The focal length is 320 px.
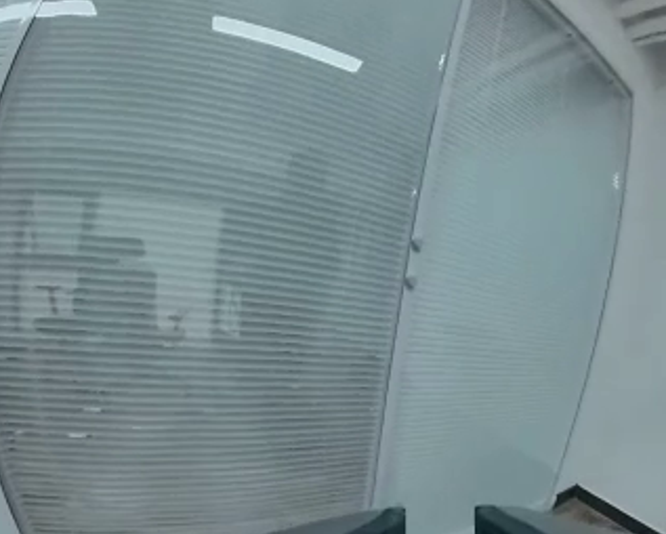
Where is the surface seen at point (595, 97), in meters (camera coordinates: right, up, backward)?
(1.078, 0.869, -1.109)

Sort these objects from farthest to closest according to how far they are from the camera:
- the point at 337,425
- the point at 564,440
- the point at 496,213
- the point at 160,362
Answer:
the point at 564,440 > the point at 496,213 > the point at 337,425 > the point at 160,362

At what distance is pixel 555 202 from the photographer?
1047 mm

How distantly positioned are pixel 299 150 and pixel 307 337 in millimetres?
480

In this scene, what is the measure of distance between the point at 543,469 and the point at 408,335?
1.12 metres

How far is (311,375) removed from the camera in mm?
857

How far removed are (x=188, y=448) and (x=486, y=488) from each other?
1.15 m

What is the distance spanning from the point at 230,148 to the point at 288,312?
0.43 meters

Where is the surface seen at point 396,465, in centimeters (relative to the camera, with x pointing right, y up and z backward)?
(17.5, -64.7, -89.8)

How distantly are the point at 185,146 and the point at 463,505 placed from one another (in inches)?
60.13

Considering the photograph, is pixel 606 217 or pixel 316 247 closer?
pixel 316 247

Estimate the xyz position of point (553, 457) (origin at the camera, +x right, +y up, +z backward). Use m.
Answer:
(1.062, -0.925, -1.113)

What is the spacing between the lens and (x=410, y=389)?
90.8cm

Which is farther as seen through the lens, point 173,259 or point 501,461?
point 501,461

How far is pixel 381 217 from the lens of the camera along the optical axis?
2.966 feet

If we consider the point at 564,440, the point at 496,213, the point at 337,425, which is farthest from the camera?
the point at 564,440

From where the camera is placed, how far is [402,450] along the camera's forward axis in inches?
35.53

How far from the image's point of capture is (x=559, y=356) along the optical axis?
1082mm

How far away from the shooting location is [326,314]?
87.0cm

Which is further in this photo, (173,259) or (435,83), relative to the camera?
(435,83)

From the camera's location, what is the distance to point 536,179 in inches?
40.06

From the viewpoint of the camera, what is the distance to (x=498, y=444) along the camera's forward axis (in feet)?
3.30

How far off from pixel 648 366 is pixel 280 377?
171.5 cm
